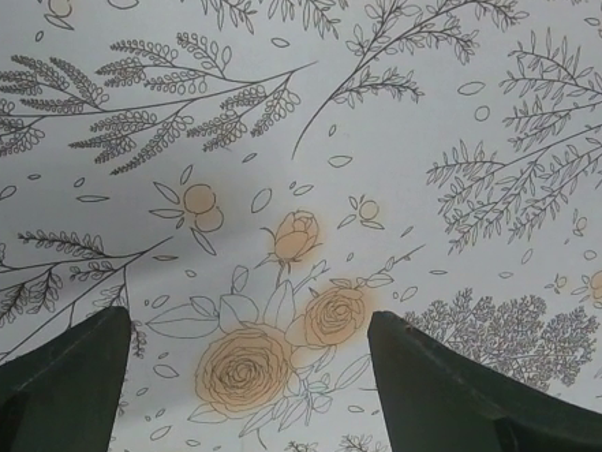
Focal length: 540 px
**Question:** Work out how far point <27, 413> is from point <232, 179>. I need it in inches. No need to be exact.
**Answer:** 4 in

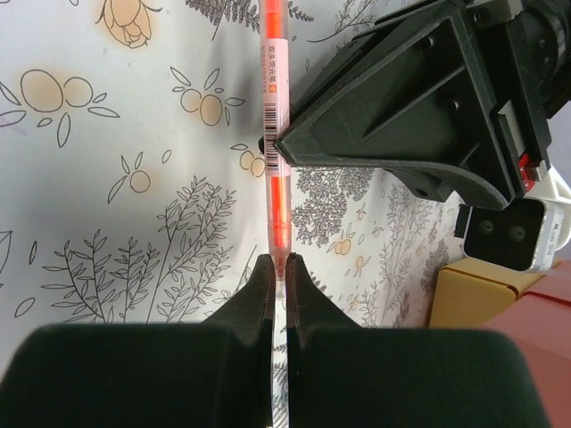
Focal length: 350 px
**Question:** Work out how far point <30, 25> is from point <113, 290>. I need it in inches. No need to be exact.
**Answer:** 4 in

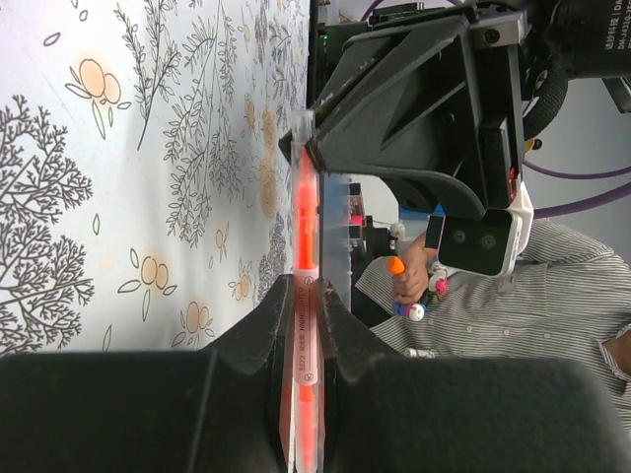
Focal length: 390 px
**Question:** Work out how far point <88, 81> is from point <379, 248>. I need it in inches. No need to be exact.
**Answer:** 43 in

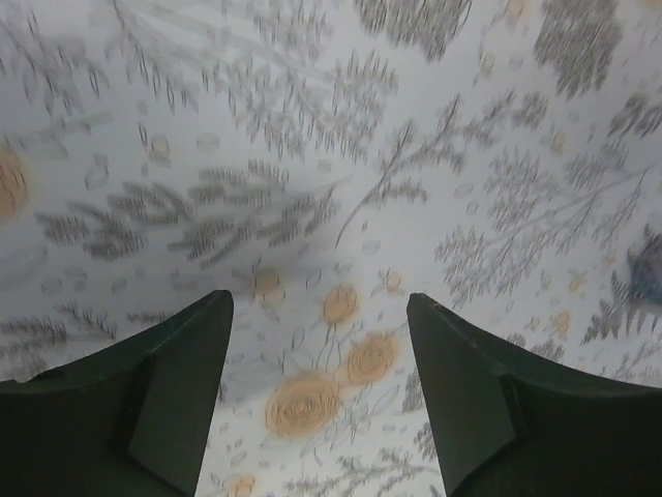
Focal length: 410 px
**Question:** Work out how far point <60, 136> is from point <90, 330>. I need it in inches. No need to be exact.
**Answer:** 3 in

